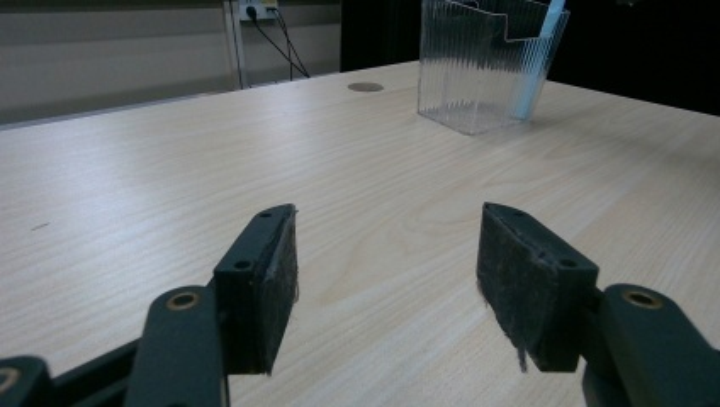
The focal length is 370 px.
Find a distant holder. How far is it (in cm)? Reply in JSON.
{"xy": [484, 68], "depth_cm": 31.1}
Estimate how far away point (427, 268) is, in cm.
19.2
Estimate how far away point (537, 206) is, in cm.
25.0
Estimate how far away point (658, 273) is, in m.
0.20
